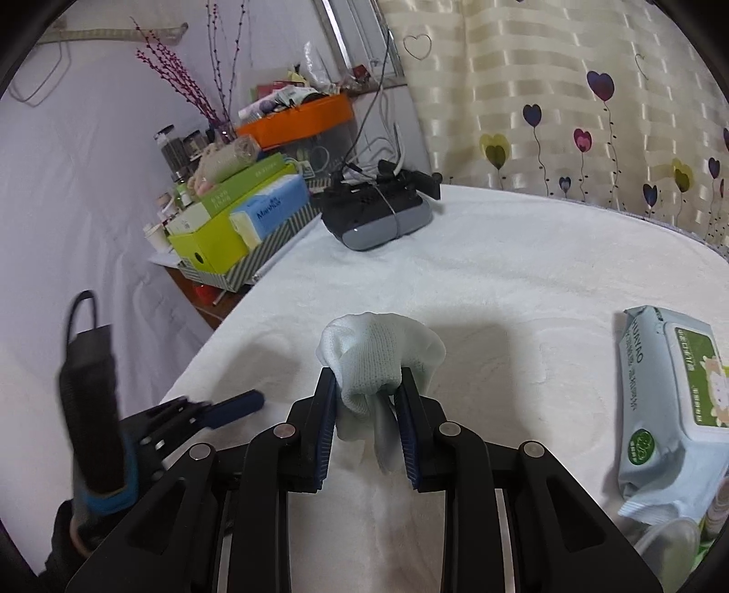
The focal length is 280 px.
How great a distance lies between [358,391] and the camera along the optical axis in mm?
101

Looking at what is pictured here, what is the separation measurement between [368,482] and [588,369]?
19.0 cm

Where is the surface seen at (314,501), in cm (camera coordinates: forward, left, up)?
(16.2, 3.4, -13.8)

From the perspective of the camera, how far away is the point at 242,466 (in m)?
0.066

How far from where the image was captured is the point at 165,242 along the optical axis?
2.468 ft

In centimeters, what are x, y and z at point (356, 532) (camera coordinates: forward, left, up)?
(14.0, 0.4, -14.8)

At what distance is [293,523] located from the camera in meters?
0.151

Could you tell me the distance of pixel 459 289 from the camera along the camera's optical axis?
0.267m

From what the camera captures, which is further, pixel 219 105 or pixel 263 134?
pixel 219 105

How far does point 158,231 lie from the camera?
73.3 cm

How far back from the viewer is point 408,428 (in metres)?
0.083

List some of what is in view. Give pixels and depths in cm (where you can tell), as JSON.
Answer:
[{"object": "green label", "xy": [642, 447]}, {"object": "pale mint knitted sock", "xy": [381, 354], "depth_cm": 10.6}, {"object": "white fleecy blanket", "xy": [524, 274], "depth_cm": 25.5}]

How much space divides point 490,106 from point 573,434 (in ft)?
1.734

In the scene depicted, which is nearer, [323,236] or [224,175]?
[323,236]

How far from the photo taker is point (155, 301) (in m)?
0.847

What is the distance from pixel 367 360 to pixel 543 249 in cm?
28.1

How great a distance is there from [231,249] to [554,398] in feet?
1.637

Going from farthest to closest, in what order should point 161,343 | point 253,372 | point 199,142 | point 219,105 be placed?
point 161,343
point 199,142
point 219,105
point 253,372
